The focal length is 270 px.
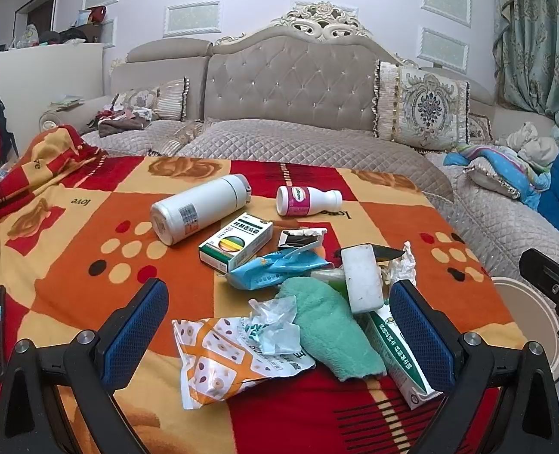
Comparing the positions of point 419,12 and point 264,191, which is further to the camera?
point 419,12

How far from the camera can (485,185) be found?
953 millimetres

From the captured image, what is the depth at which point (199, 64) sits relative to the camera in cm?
150.3

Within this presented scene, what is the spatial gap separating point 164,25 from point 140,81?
1.654 ft

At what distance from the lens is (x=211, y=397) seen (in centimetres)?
14.9

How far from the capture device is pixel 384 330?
0.223 metres

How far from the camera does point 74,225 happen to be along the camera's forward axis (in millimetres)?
370

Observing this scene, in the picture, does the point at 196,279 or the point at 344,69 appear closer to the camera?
the point at 196,279

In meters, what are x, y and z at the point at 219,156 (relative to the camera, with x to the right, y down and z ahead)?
(-0.274, -0.318, 1.151)

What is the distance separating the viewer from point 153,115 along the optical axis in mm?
1426

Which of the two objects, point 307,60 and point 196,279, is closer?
point 196,279

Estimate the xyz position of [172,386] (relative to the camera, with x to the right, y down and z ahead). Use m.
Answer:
(-0.095, 0.144, 0.193)

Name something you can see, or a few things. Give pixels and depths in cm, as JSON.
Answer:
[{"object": "snack wrapper", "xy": [222, 359], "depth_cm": 17.0}]

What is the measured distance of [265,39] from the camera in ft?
4.645

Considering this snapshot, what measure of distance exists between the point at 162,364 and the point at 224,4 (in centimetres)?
210.0

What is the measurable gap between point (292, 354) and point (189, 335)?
9.1 cm

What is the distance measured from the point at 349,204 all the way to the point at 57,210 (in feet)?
1.954

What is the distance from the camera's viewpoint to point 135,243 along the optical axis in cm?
35.4
